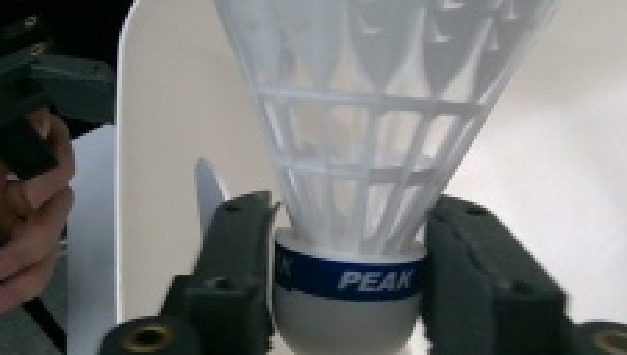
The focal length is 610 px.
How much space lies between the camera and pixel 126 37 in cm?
17.9

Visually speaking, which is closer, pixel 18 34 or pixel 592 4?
pixel 18 34

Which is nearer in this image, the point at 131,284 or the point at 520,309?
the point at 520,309

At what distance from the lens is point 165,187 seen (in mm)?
168

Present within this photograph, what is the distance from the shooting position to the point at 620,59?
0.884 ft

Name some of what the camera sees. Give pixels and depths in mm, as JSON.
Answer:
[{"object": "shuttlecock", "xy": [367, 115], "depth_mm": 70}]

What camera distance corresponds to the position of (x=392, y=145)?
0.071m

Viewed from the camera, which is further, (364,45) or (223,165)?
(223,165)

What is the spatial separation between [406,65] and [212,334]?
38 millimetres

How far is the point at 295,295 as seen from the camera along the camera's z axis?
8.3cm

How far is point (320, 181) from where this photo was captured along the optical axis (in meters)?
0.075

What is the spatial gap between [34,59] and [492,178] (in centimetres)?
19.4

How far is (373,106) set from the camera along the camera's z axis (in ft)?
0.227

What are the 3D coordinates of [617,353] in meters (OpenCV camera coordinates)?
(0.032, 0.019, 0.065)

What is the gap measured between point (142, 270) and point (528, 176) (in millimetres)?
190

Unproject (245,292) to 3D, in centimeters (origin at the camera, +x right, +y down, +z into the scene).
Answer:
(-0.8, 1.4, 7.1)

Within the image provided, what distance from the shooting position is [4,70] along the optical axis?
0.680 ft
